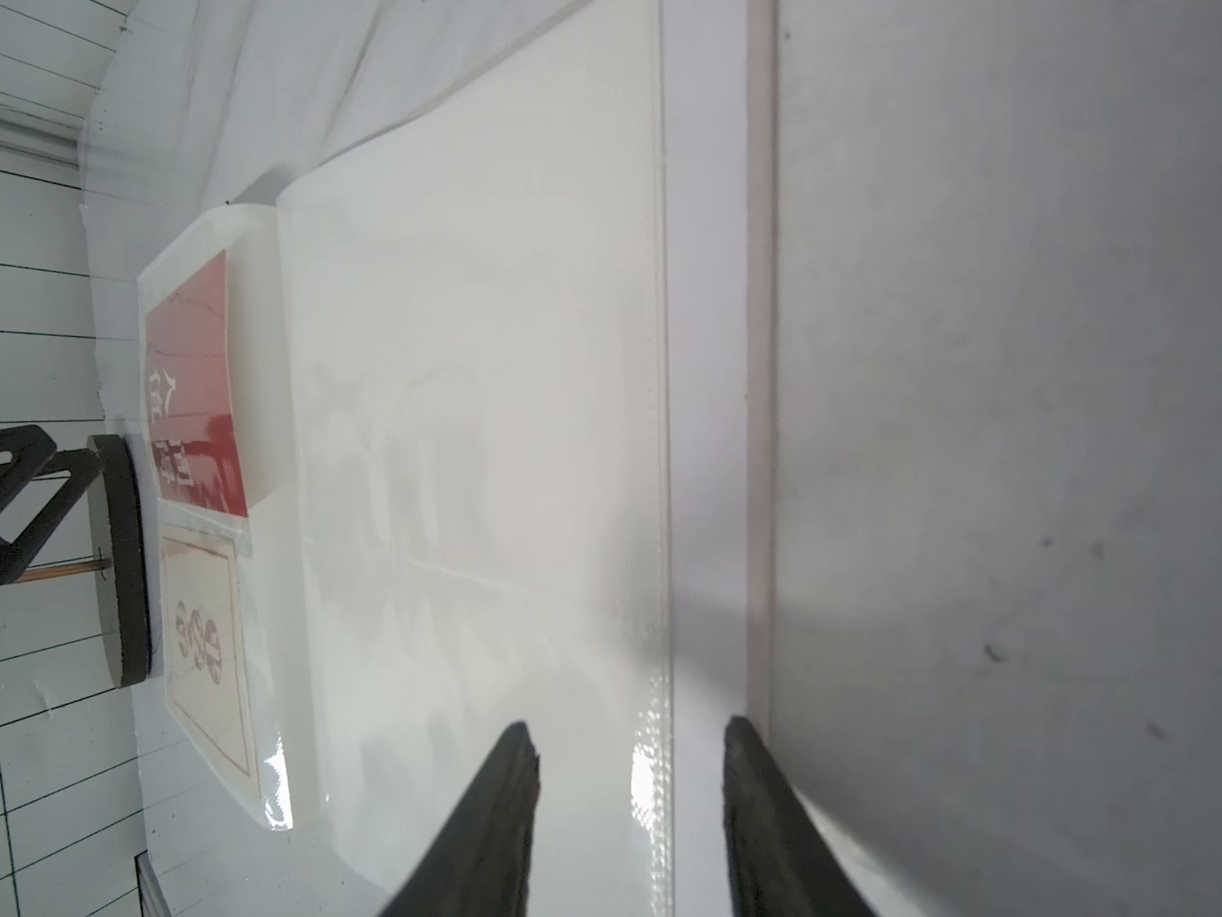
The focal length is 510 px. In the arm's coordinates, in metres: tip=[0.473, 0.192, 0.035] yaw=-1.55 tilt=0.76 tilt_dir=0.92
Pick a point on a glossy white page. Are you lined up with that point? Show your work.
Glossy white page: at (473, 284)
Where the gripper would land if lowered straight down: (664, 721)
Error right in the picture ~ -0.052 m
Error up in the picture ~ 0.090 m
Picture right, in the arm's axes = (cos(yaw), sin(yaw)) = (cos(-1.55), sin(-1.55)) = (0.021, -1.000)
Picture up, in the arm's axes = (-sin(yaw), cos(yaw)) = (1.000, 0.021)
Move = error right * picture right + error up * picture up = -0.052 * (0.021, -1.000) + 0.090 * (1.000, 0.021) = (0.089, 0.054) m
New position = tip + move = (0.473, 0.192) + (0.089, 0.054) = (0.562, 0.246) m
Distance to move = sqrt(0.089**2 + 0.054**2) = 0.104 m
Lined up (within 0.02 m)? 0.104 >= 0.02, so no
